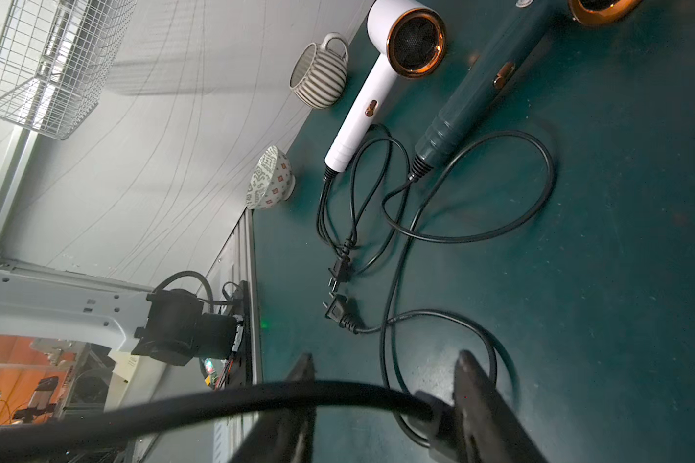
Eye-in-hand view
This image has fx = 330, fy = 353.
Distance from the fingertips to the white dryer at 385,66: 15.5 in.
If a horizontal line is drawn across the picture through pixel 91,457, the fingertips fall above it.
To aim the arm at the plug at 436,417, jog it 0.6 in right and 0.3 in down.
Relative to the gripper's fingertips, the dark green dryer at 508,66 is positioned 4.4 in right, 1.8 in up and 9.5 in forward.
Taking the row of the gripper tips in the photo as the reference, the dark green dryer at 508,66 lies above it.
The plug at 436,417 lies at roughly 3.7 in from the camera.
